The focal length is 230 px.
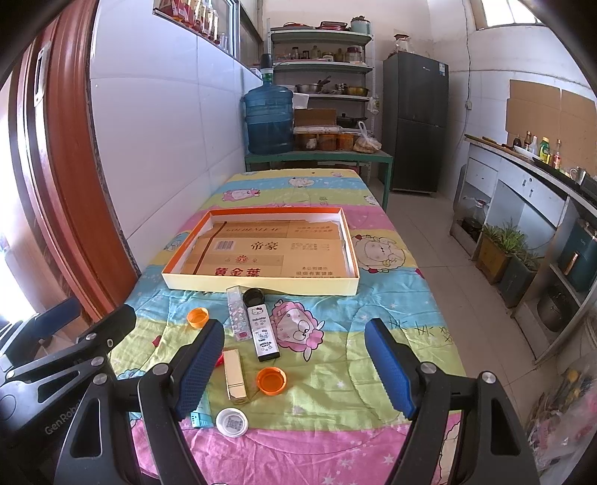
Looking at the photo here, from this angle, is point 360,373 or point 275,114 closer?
point 360,373

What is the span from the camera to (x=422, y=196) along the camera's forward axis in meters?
2.08

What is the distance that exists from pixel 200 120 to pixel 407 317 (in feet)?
2.45

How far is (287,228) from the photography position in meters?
0.48

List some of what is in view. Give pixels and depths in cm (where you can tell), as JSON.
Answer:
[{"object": "clear plastic box", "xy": [237, 313]}, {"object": "gold lipstick tube", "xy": [235, 380], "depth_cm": 20.8}, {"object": "striped cartoon cloth", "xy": [391, 317], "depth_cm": 28.8}, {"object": "white Hello Kitty case", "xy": [264, 333], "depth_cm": 26.4}, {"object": "white round lid", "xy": [232, 421], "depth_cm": 17.9}, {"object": "shallow cardboard tray", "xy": [261, 283], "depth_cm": 31.6}]

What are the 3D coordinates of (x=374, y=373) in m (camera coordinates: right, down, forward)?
(0.087, 0.126, 0.224)

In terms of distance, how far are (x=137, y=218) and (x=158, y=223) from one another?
69 mm

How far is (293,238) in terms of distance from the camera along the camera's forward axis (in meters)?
0.44

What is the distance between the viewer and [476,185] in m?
1.08

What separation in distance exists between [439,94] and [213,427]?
2.60 m

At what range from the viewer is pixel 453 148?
175.5cm

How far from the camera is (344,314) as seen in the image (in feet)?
0.97

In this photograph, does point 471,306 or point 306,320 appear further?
point 471,306

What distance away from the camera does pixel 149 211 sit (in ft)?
1.29

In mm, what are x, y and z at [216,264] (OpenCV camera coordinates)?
(-140, 7, 383)

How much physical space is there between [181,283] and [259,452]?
0.27 metres

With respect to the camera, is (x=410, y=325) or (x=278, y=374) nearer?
(x=278, y=374)

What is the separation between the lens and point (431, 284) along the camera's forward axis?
1060mm
